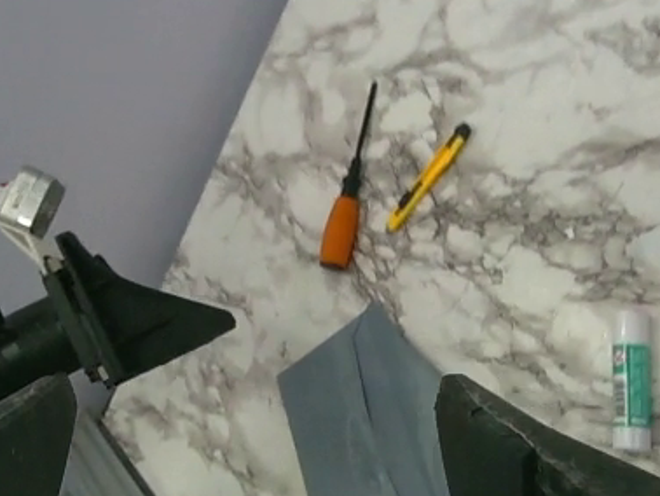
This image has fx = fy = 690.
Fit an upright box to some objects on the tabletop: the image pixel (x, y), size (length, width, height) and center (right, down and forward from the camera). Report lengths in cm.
1. orange screwdriver: [343, 222]; [16.8, 1.8, 2.6]; [2.2, -6.1, 62.3] cm

